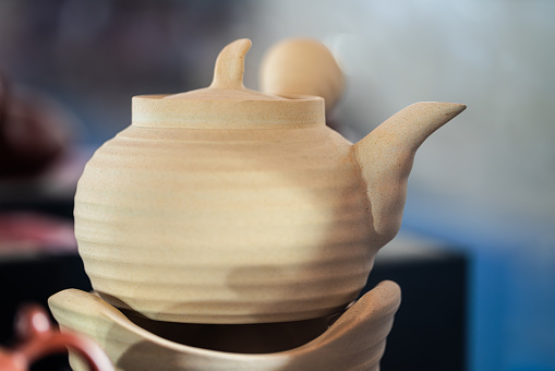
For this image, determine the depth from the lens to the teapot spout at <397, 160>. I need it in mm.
about 450 mm
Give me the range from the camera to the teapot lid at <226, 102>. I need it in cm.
about 44.1 cm
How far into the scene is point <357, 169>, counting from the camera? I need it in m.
about 0.454 m
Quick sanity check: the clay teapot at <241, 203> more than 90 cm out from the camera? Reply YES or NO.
NO
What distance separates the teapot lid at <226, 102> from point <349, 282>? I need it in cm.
about 9.0 cm
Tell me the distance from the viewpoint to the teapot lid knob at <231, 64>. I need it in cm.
about 47.9 cm
